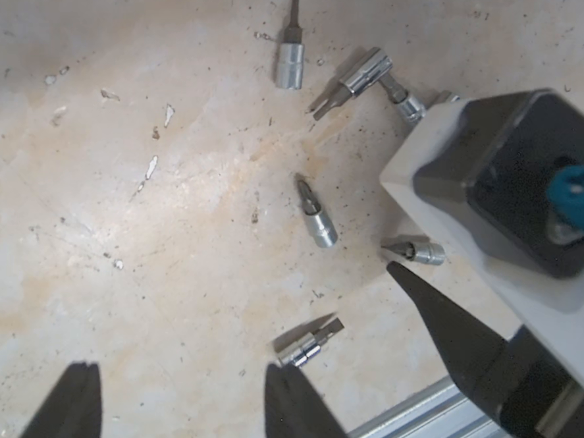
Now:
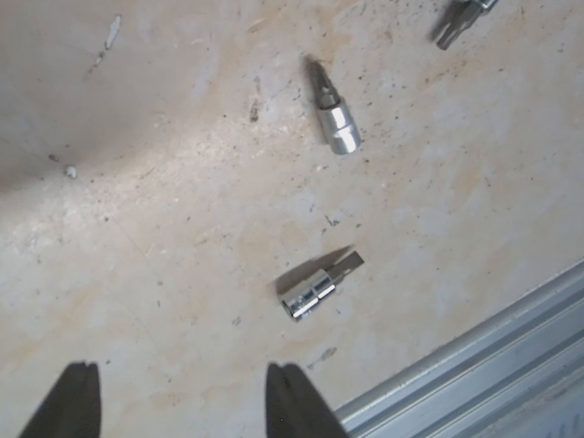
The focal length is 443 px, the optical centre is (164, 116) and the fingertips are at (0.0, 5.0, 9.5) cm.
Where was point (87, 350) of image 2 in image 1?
[126, 395]
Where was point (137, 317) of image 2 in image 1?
[165, 369]
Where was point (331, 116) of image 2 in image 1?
[314, 220]
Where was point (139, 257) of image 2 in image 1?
[167, 324]
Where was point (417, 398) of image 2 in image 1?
[395, 436]
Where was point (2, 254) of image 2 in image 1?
[68, 324]
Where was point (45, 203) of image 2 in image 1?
[100, 287]
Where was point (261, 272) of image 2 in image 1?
[261, 335]
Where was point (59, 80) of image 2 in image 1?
[113, 202]
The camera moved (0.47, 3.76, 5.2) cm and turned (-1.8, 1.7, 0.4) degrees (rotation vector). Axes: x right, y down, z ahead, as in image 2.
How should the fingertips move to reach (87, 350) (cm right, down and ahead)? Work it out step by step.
In image 1: (126, 395)
Lens distortion: small
With the camera's turn undone = (126, 395) rotated by (1.8, -1.7, -0.4) degrees = (115, 377)
Shift in x = 115 - 87 = 28 px
Pixels from centre = 115 - 164 = -49 px
Depth = (focal length × move right - pixels from centre × move ahead) / shift = (443 × 0.47 - (-49) × 5.2) / 28 = (208.21 - (-254.8)) / 28 = 463.01 / 28 = 16.5 cm
Right of the camera ≈ -2.9 cm
Down from the camera ≈ 8.2 cm
Offset = (right, down, depth) - fingertips = (-2.9, 8.2, 16.5) - (0.0, 5.0, 9.5) = (-2.9, 3.2, 7.0) cm
Between the fingers? no
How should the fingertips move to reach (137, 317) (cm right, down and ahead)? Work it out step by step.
In image 1: (165, 369)
Lens distortion: small, but non-square pixels can throw off triangulation
Depth by eye ≈ 16.1 cm
Right of the camera ≈ -1.0 cm
Down from the camera ≈ 6.8 cm
Offset = (right, down, depth) - fingertips = (-1.0, 6.8, 16.1) - (0.0, 5.0, 9.5) = (-1.0, 1.8, 6.6) cm
Between the fingers? no
